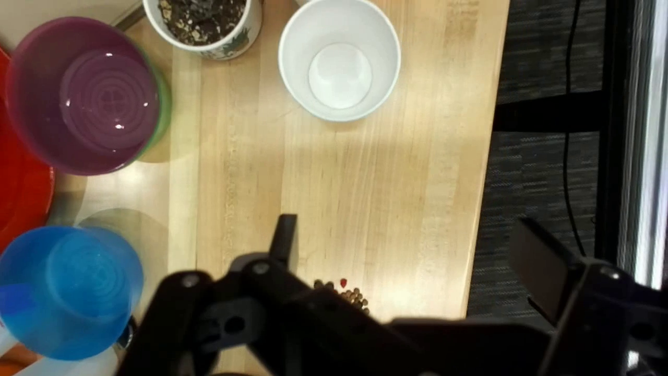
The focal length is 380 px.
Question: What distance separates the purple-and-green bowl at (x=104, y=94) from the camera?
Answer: around 32.9cm

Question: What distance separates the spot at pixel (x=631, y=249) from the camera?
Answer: around 35.3cm

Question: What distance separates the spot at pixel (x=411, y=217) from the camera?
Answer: around 34.9cm

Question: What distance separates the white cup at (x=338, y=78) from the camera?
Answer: around 32.8cm

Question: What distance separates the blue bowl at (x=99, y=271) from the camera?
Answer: around 36.9cm

